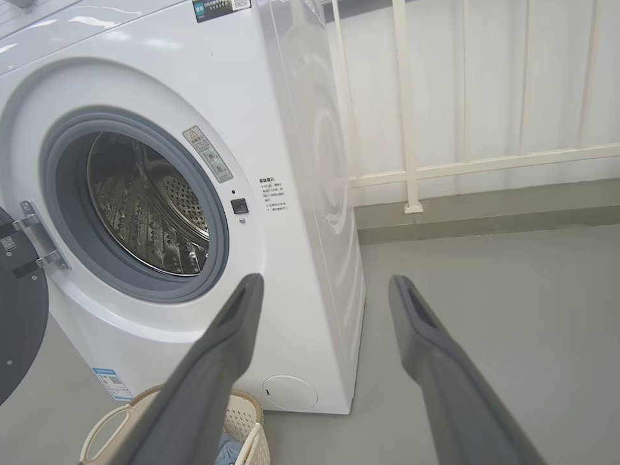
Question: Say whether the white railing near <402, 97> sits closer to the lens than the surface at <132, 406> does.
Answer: No.

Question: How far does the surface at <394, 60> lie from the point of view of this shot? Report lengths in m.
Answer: About 1.150 meters.

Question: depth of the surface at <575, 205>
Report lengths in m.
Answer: About 1.076 meters.

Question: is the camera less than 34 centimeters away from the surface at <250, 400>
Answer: No.

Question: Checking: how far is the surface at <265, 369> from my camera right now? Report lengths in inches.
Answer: About 22.8 inches.

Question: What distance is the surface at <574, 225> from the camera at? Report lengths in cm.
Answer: About 107.5 centimeters.

